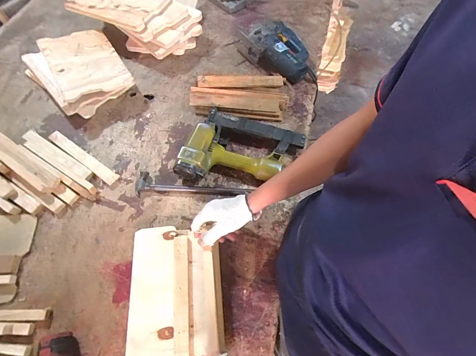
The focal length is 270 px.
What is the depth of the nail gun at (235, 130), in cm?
69.6
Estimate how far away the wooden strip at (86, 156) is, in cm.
69.9
